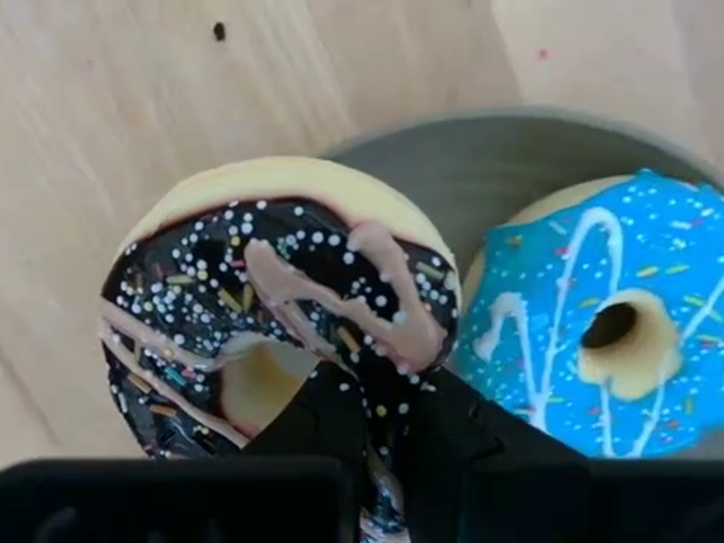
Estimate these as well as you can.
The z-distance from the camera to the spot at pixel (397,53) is 14.6 centimeters.
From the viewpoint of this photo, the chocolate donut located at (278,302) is 8.5 centimeters away.
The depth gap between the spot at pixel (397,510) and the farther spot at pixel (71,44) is 5.2 centimeters.
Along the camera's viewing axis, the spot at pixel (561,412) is 14.0 centimeters out.
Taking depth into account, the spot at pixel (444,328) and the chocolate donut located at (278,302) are 2.9 centimeters apart.
